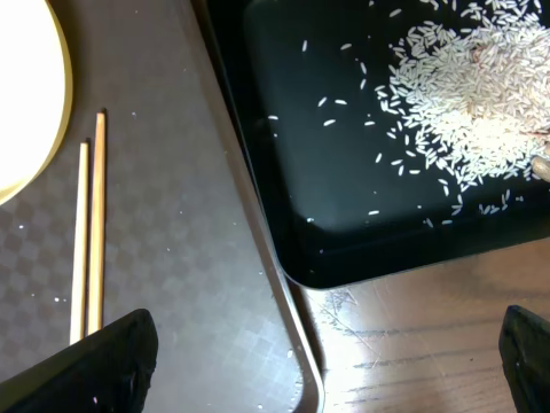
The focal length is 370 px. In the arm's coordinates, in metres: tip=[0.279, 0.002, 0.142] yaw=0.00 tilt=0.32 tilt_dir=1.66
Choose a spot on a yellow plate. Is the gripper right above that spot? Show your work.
Yellow plate: pixel (15, 70)
Going straight down, the gripper lands at: (328, 233)
Gap right in the image ≈ -0.200 m
Gap up in the image ≈ 0.103 m
Image right, in the arm's axes = (cos(yaw), sin(yaw)) = (cos(0.00), sin(0.00)) = (1.000, 0.000)
Image up, in the arm's axes = (-sin(yaw), cos(yaw)) = (0.000, 1.000)
Move = gap right × image right + gap up × image up = -0.200 × (1.000, 0.000) + 0.103 × (0.000, 1.000) = (-0.200, 0.103) m
Target = tip + move = (0.279, 0.002) + (-0.200, 0.103) = (0.079, 0.105) m
Length of the move = √((-0.200)² + 0.103²) = 0.225 m
Lined up (within 0.02 m)? 0.225 ≥ 0.02, so no
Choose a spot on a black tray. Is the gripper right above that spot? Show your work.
Black tray: pixel (320, 179)
Going straight down, the gripper lands at: (328, 233)
Gap right in the image ≈ -0.005 m
Gap up in the image ≈ 0.035 m
Image right, in the arm's axes = (cos(yaw), sin(yaw)) = (cos(0.00), sin(0.00)) = (1.000, 0.000)
Image up, in the arm's axes = (-sin(yaw), cos(yaw)) = (0.000, 1.000)
Move = gap right × image right + gap up × image up = -0.005 × (1.000, 0.000) + 0.035 × (0.000, 1.000) = (-0.005, 0.035) m
Target = tip + move = (0.279, 0.002) + (-0.005, 0.035) = (0.274, 0.037) m
Length of the move = √((-0.005)² + 0.035²) = 0.035 m
Lined up (within 0.02 m)? 0.035 ≥ 0.02, so no
